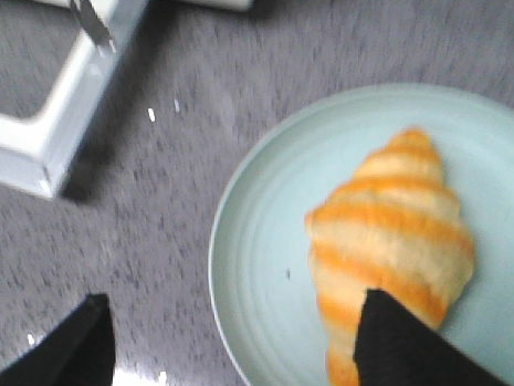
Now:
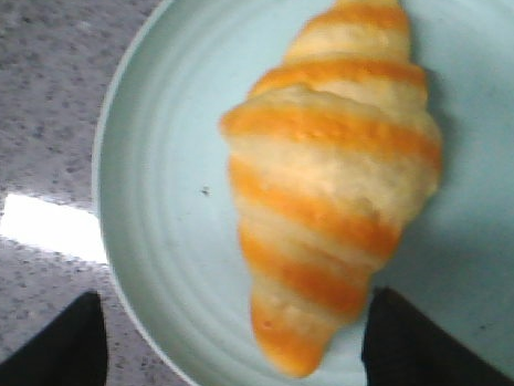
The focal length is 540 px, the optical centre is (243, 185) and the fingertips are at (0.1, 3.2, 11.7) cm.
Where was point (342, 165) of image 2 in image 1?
[402, 245]
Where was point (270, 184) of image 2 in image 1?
[347, 256]
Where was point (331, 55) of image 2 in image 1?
[388, 174]
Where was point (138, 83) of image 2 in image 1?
[244, 190]
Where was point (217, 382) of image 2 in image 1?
out of view
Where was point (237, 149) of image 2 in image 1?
[320, 234]
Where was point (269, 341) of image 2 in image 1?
out of view
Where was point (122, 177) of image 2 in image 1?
[226, 259]
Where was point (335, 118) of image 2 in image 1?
[395, 211]
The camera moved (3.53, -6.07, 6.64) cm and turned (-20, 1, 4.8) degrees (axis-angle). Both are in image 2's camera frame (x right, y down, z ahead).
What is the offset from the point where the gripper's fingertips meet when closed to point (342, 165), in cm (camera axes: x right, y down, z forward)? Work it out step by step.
Same point in image 1: (402, 245)
Lens distortion: small
With the camera's turn undone = (402, 245) rotated by (20, -1, -4.8) degrees = (392, 40)
Disparity in y = 40 - 165 = -125 px
Pixels from centre = 40 - 185 = -145 px
Depth = (focal length * move down - pixels from centre * move ahead) / disparity = (540 * (-6.07) - (-145) * 6.64) / (-125) = (-3277.8 - (-962.8)) / (-125) = -2315 / (-125) = 18.5 cm
Right of the camera = (x - centre x) * depth / focal length = (342 - 243) * 18.5 / 540 = 3.4 cm
Down from the camera = (y - centre y) * depth / focal length = (165 - 185) * 18.5 / 540 = -0.7 cm
From the fingertips = (right, down, depth) - fingertips = (3.4, -0.7, 18.5) - (0.1, 3.2, 11.7) = (3.3, -3.9, 6.8) cm
Between the fingers? no
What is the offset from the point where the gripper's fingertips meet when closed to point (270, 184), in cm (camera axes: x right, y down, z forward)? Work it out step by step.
Same point in image 1: (347, 256)
Lens distortion: small
With the camera's turn undone = (347, 256) rotated by (20, -1, -4.8) degrees = (337, 57)
Disparity in y = 57 - 184 = -127 px
Pixels from centre = 57 - 185 = -128 px
Depth = (focal length * move down - pixels from centre * move ahead) / disparity = (540 * (-6.07) - (-128) * 6.64) / (-127) = (-3277.8 - (-849.92)) / (-127) = -2427.88 / (-127) = 19.1 cm
Right of the camera = (x - centre x) * depth / focal length = (270 - 243) * 19.1 / 540 = 1.0 cm
Down from the camera = (y - centre y) * depth / focal length = (184 - 185) * 19.1 / 540 = 0.0 cm
From the fingertips = (right, down, depth) - fingertips = (1.0, 0.0, 19.1) - (0.1, 3.2, 11.7) = (0.9, -3.2, 7.4) cm
Between the fingers? no
